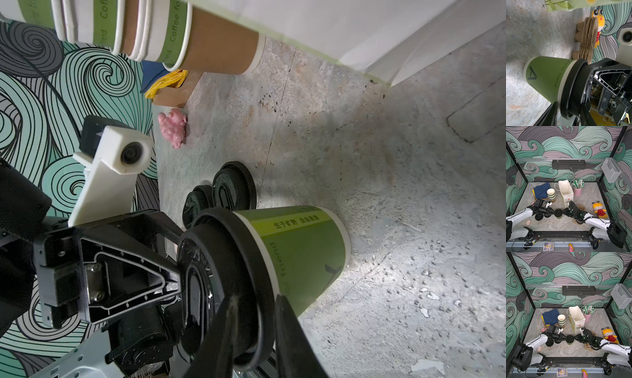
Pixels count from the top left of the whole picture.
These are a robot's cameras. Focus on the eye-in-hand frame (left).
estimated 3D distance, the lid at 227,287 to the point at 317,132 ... 5.7 inches
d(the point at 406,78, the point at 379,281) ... 5.3 inches
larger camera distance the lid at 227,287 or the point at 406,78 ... The point at 406,78
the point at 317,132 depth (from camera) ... 7.5 inches
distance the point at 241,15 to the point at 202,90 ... 12.3 inches
